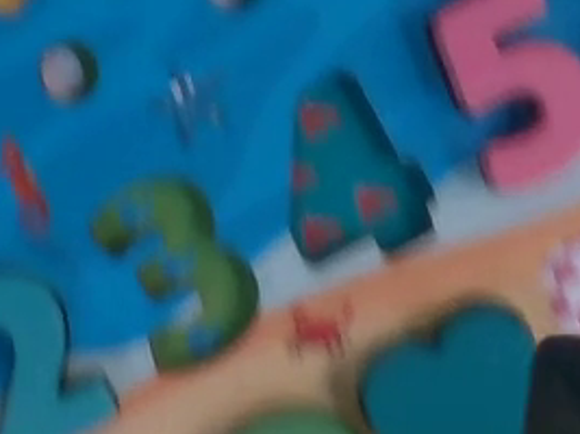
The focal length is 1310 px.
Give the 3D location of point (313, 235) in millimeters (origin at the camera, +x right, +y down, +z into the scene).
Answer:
(5, 4, 267)

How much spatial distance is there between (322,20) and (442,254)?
53mm

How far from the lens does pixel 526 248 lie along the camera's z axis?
271 millimetres

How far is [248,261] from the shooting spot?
267 mm

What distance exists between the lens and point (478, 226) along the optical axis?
0.270 meters

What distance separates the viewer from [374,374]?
0.268 m

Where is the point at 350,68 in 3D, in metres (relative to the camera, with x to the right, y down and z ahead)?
(0.012, -0.030, 0.265)

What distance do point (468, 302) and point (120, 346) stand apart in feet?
0.230

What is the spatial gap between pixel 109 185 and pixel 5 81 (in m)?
0.030

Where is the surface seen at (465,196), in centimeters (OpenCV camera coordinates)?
(3.5, -0.4, 26.9)

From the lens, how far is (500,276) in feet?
0.890

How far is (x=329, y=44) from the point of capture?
264 mm

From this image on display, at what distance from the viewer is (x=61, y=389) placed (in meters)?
0.263

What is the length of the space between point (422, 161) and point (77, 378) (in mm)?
82

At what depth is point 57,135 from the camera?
261mm

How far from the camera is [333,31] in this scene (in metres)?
0.264

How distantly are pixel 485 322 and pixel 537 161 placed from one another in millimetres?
33

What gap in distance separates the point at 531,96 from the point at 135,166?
0.078 m
